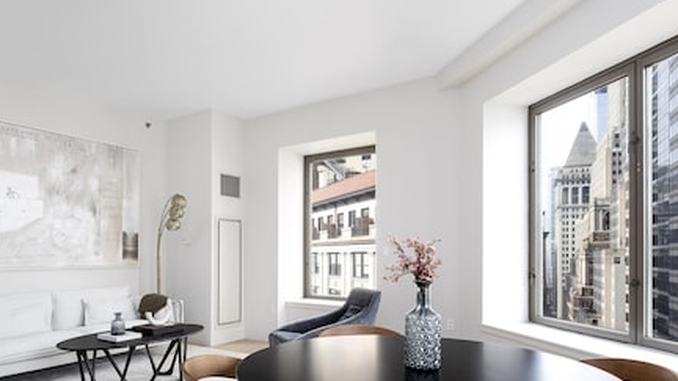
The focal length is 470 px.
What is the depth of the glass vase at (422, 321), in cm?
185.5
